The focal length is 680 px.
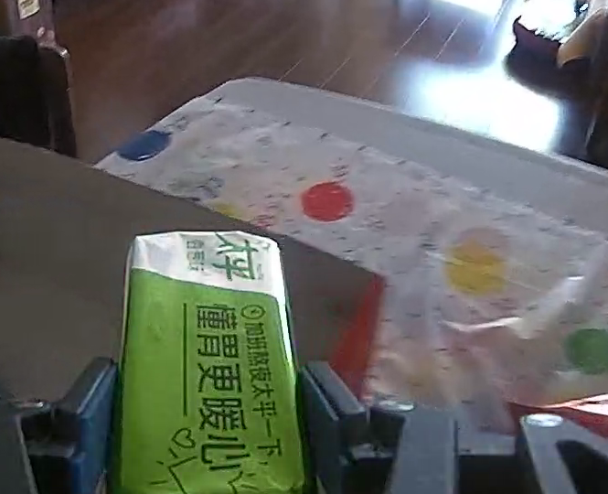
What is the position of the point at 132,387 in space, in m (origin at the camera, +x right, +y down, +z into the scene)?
(-0.034, 0.028, 0.130)

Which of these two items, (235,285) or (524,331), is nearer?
(235,285)

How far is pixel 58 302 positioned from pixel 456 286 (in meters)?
0.272

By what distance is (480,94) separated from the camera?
2328 millimetres

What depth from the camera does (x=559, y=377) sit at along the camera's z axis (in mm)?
412

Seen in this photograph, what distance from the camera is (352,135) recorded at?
2.002ft

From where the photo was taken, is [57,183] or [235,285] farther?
[57,183]

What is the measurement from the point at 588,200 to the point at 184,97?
1793 mm

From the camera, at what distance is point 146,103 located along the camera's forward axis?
2.141 metres

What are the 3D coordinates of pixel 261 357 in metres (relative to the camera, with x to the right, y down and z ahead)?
(-0.008, 0.023, 0.140)

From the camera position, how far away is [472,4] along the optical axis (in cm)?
301.5

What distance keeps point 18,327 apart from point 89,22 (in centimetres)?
252.0

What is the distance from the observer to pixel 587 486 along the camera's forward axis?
82 millimetres

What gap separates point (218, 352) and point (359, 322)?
165 mm

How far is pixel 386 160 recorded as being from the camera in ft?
1.919

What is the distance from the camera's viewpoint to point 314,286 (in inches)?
13.34

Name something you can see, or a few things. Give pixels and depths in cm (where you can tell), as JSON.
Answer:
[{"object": "red packet", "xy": [583, 409]}, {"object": "green foil snack packet", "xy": [204, 381], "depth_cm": 13.3}]

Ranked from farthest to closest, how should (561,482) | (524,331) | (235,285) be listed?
(524,331), (235,285), (561,482)
